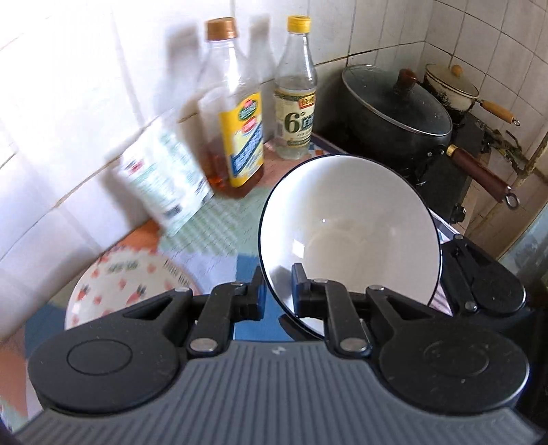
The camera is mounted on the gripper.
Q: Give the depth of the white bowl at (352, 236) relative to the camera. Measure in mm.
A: 186 mm.
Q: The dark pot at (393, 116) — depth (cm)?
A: 39 cm.
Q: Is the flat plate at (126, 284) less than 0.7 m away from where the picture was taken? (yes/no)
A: Yes.
